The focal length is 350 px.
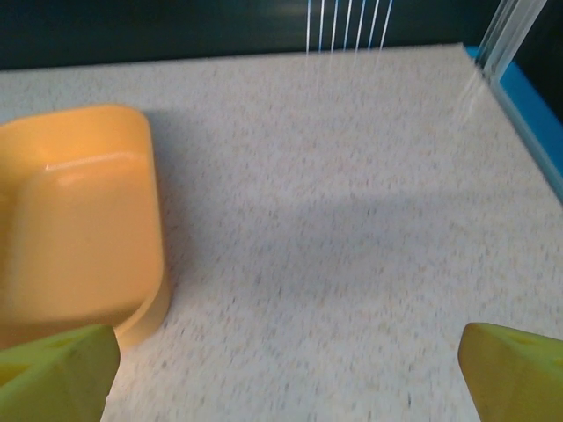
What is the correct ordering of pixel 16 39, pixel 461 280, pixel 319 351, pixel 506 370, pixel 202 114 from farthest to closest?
pixel 16 39, pixel 202 114, pixel 461 280, pixel 319 351, pixel 506 370

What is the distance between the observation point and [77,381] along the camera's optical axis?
7.8cm

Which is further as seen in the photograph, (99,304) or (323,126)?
(323,126)

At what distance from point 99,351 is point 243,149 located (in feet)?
1.084

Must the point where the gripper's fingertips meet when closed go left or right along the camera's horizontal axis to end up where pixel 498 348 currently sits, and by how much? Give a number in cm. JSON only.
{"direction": "right", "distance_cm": 4.8}

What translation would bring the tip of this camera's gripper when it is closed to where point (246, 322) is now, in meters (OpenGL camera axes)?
(-0.032, -0.056, -0.198)

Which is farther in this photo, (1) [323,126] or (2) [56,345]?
(1) [323,126]

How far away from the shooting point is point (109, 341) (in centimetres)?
9.1

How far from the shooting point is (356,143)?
1.312 ft

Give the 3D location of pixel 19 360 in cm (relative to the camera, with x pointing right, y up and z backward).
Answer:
(-5.6, -3.1, -7.2)

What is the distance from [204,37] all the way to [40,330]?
1.332ft

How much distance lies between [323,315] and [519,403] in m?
0.227

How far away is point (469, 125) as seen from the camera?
414 mm

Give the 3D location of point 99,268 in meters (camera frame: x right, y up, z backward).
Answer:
(-0.167, -0.049, -0.313)

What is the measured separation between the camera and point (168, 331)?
0.288 metres

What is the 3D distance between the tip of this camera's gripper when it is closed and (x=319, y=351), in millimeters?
201

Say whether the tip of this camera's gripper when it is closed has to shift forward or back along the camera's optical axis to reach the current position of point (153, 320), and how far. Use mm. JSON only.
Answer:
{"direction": "forward", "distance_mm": 167}

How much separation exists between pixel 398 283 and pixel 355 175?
127 millimetres

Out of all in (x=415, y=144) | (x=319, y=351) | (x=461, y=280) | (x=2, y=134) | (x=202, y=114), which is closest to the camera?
(x=319, y=351)

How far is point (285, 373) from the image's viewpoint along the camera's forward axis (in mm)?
269

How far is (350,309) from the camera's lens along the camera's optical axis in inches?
11.63

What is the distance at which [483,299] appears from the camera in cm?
29.7

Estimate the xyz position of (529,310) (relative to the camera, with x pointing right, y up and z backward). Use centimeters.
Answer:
(21.0, -8.2, -29.1)

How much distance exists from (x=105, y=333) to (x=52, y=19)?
520 mm

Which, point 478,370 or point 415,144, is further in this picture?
point 415,144

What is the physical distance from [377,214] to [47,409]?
31.5cm

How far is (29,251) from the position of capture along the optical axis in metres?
0.321
